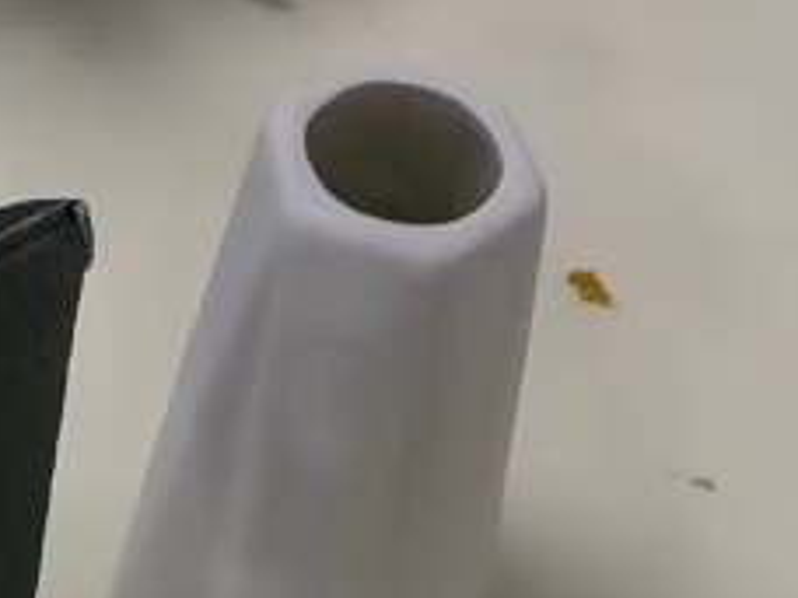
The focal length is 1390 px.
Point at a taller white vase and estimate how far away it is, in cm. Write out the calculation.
Position in the image: (316, 526)
Endpoints: (176, 380), (503, 473)
Apparent size = sqrt((503 - 176)**2 + (473 - 380)**2) = 340 px
Real size ~ 5.9 cm
Depth = focal length * real size / apparent size = 1390 * 5.9 / 340 = 24.1 cm
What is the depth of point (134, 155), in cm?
40.3
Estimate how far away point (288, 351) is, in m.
0.215
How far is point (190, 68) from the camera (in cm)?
43.3
